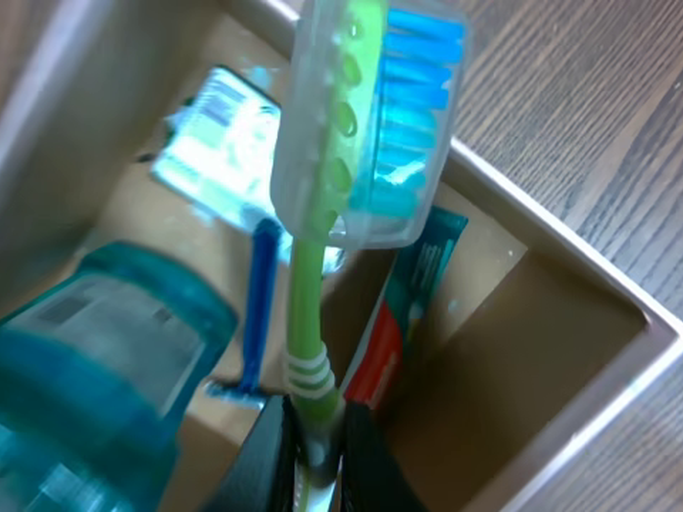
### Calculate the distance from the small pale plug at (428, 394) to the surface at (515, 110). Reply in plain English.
I can't tell, because I don't see any small pale plug.

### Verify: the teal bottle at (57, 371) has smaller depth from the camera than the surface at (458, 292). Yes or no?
Yes

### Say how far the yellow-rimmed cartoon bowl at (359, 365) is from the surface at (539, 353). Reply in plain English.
I can't tell, because I don't see any yellow-rimmed cartoon bowl.

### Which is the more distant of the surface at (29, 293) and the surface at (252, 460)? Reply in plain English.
Between the surface at (29, 293) and the surface at (252, 460), the object deeper in the scene is the surface at (29, 293).

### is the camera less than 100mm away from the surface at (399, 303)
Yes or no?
No

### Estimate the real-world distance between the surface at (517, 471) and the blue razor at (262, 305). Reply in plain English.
Between the surface at (517, 471) and the blue razor at (262, 305), the distance is 123mm.

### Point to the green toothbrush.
(315, 214)

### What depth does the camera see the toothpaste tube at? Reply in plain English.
From where the picture was taken, the toothpaste tube is about 224mm away.

